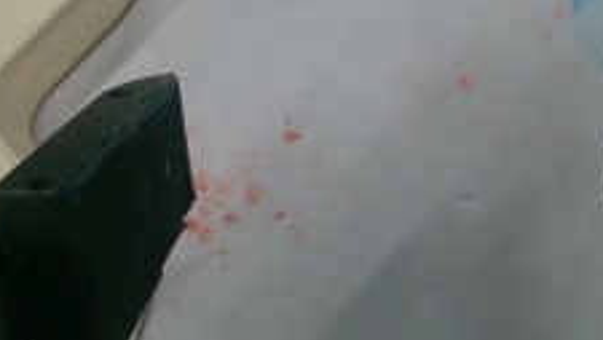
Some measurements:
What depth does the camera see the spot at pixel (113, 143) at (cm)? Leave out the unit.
8.4
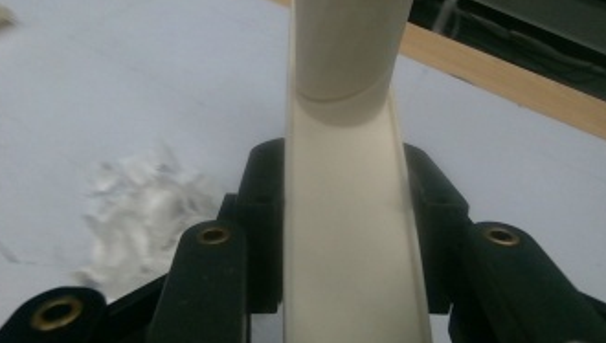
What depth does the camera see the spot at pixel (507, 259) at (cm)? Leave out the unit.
6.5
